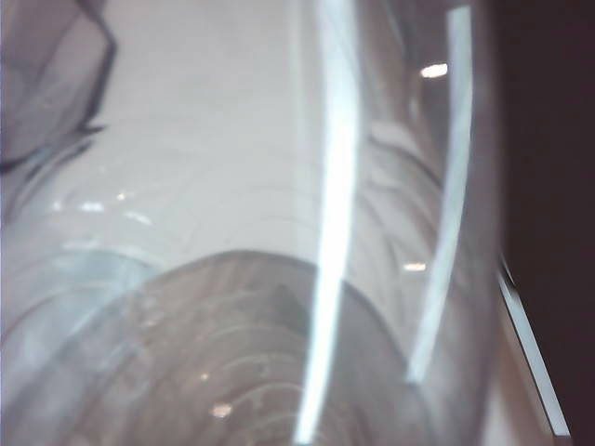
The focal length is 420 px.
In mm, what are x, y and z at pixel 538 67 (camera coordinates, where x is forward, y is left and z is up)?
(425, -236, 155)

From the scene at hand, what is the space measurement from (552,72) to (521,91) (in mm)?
33

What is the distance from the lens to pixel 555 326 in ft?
1.481

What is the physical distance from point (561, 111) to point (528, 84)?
4.4 centimetres

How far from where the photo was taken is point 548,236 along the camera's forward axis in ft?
1.454

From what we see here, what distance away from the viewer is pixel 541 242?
1.471 feet

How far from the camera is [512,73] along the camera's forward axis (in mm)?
444

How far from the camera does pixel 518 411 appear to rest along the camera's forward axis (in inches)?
16.70

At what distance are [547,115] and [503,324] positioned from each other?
223 mm

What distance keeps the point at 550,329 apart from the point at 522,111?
0.768 feet

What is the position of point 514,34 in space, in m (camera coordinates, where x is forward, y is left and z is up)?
(0.437, -0.218, 0.193)

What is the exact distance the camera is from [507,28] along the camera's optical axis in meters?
0.441

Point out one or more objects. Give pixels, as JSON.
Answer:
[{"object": "mug", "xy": [46, 84]}, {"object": "bottle", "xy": [280, 278]}]

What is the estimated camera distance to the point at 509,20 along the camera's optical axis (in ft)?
1.441

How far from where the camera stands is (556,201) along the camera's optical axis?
0.432m
